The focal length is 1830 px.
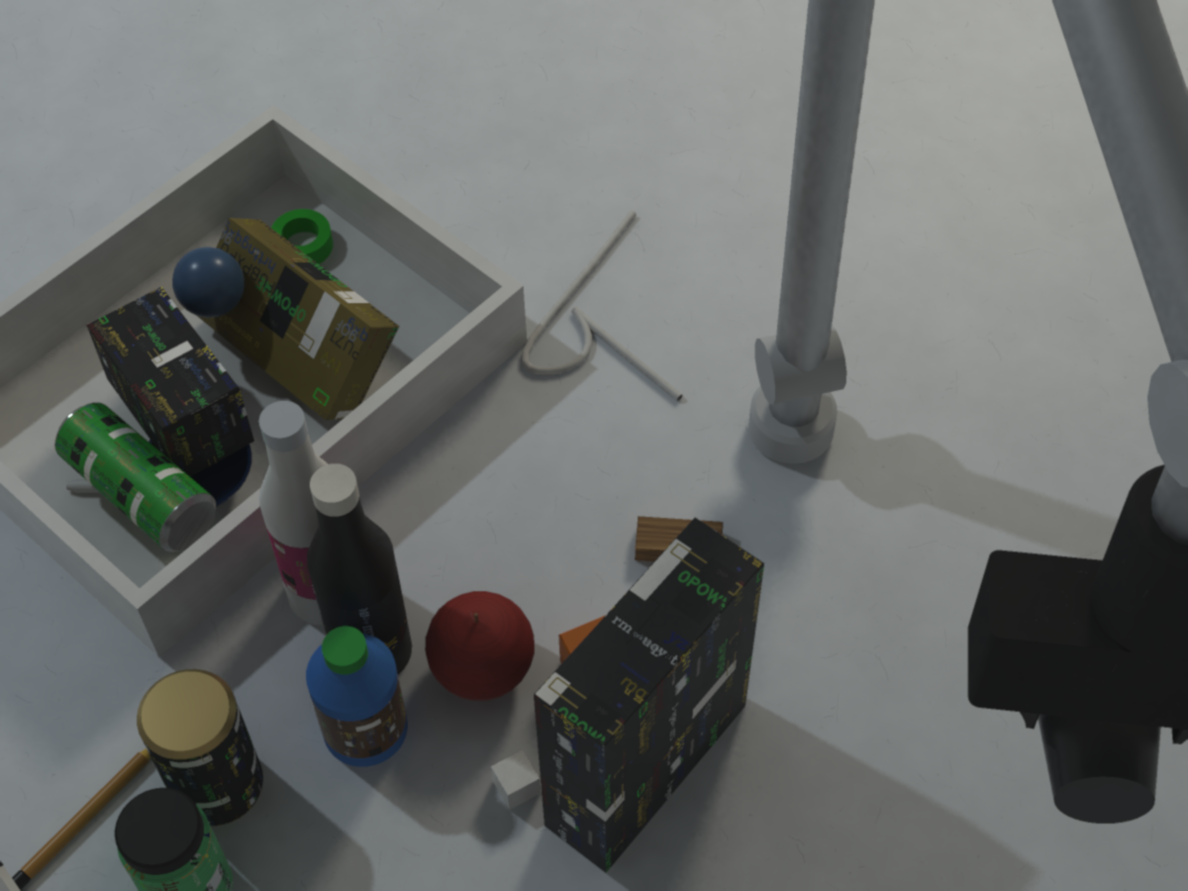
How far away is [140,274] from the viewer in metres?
1.57

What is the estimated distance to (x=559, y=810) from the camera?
4.099 ft

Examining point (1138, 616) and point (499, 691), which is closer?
point (1138, 616)

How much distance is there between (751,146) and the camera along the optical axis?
1661 millimetres

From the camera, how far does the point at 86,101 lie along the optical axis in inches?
66.93

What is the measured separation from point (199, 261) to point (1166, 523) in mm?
880

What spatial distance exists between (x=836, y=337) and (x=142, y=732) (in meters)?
0.58

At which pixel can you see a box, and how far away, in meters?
[171,382], 1.395 meters

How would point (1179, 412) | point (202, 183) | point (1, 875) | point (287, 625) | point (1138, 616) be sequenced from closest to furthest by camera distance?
point (1179, 412) < point (1138, 616) < point (1, 875) < point (287, 625) < point (202, 183)

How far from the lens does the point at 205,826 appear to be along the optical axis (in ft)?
3.94

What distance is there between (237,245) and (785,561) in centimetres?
51.2

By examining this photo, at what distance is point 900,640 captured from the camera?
137.9 cm

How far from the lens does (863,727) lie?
1.34 m

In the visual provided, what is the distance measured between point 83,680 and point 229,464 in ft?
0.68

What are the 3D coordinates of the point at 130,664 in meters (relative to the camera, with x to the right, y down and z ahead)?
(-0.347, 0.164, 1.373)

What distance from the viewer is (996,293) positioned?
1563 mm

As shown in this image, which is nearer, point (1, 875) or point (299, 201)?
point (1, 875)

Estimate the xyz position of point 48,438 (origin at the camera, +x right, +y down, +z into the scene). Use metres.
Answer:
(-0.442, -0.006, 1.485)
